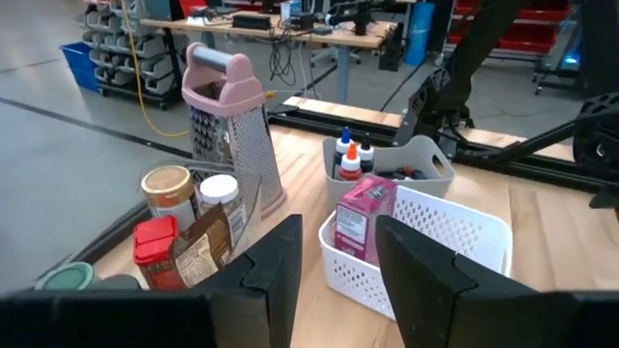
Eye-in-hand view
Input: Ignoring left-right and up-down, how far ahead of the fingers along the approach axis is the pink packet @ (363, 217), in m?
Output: About 0.197 meters.
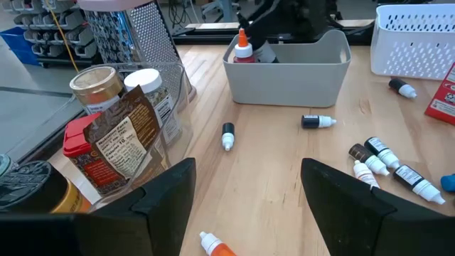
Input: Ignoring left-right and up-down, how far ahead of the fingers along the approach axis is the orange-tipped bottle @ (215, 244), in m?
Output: About 0.071 meters.
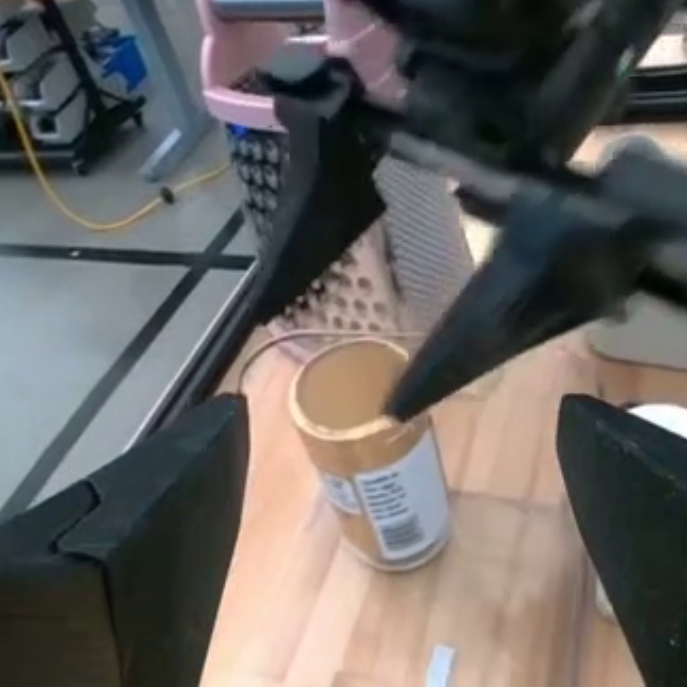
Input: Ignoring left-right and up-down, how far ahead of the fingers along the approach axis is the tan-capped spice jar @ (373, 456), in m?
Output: About 0.149 meters.
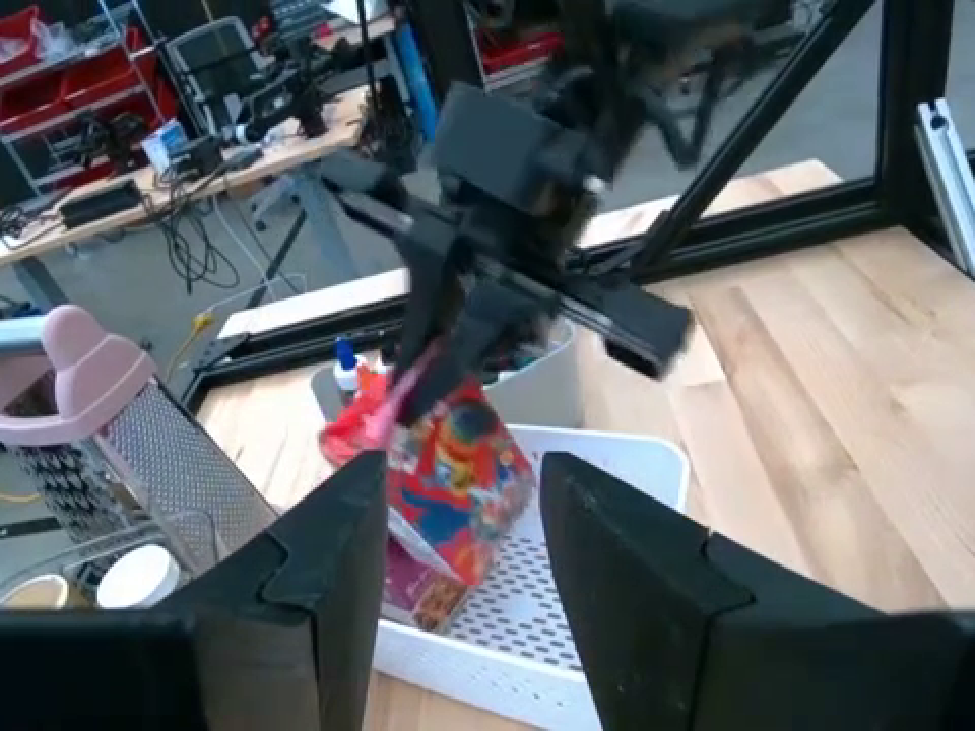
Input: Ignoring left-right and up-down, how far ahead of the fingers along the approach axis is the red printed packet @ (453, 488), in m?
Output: About 0.180 meters.
